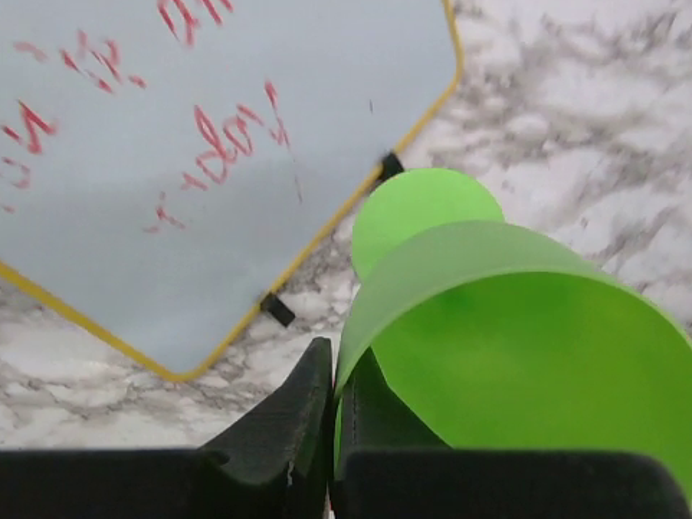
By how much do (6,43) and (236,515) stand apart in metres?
0.275

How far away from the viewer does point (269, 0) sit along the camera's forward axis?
1.091ft

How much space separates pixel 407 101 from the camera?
45.3cm

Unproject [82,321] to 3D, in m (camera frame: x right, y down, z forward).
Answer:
(-0.153, 0.036, 0.332)

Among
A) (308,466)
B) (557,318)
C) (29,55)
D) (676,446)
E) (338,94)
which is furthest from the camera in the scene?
(338,94)

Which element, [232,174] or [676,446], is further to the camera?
[232,174]

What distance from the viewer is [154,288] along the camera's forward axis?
0.358 metres

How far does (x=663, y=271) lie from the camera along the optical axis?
511 mm

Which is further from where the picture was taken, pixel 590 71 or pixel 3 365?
pixel 590 71

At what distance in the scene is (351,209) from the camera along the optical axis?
0.480 metres

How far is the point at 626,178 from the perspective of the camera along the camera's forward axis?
524 millimetres

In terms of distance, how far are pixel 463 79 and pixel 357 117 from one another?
0.153m

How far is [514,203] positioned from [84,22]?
364mm

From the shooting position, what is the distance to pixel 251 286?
1.359 ft

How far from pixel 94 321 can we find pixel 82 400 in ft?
0.384

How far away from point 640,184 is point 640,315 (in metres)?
0.459

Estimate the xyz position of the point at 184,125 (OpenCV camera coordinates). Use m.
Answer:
(-0.092, -0.076, 0.328)

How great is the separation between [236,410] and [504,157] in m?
0.319

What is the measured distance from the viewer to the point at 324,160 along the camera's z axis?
415mm

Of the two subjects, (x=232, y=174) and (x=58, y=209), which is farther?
(x=232, y=174)

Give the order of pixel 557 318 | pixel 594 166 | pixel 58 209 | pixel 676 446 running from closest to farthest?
pixel 676 446
pixel 557 318
pixel 58 209
pixel 594 166

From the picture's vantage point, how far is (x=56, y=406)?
41.7cm

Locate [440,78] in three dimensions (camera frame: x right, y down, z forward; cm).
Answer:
(7.9, -15.1, 47.0)
